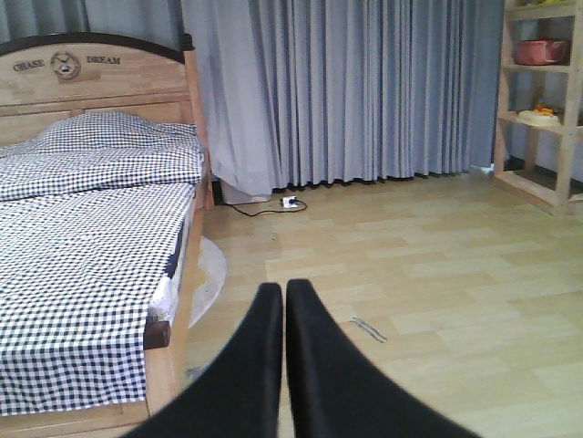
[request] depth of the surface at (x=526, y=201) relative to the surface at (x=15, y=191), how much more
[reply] About 0.7 metres
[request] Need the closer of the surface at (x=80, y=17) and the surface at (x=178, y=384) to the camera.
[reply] The surface at (x=178, y=384)
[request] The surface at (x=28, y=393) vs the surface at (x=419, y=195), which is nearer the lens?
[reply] The surface at (x=28, y=393)
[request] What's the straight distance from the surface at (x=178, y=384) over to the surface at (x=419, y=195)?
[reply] About 2.4 metres
